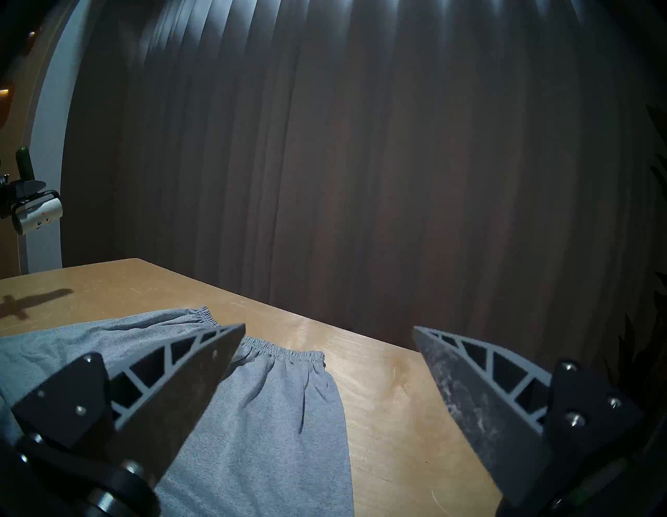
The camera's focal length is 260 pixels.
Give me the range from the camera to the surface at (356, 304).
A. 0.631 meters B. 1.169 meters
B. 1.169 meters
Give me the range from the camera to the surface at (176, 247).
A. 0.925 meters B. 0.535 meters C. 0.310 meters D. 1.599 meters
D. 1.599 meters
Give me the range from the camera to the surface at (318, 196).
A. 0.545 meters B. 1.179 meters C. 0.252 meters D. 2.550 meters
B. 1.179 meters
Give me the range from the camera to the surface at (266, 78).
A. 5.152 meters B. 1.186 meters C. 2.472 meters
B. 1.186 meters
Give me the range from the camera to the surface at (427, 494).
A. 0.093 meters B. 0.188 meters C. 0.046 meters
B. 0.188 meters
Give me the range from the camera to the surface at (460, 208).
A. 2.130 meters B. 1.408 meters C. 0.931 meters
C. 0.931 meters
